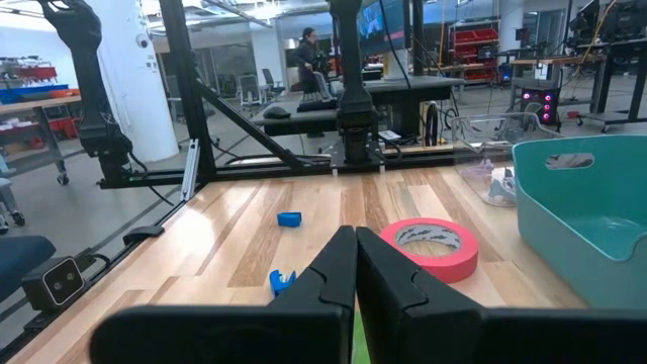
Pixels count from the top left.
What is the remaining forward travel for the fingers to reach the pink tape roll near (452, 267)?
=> 209mm in the pointing direction.
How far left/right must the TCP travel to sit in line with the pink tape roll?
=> Around 130mm right.
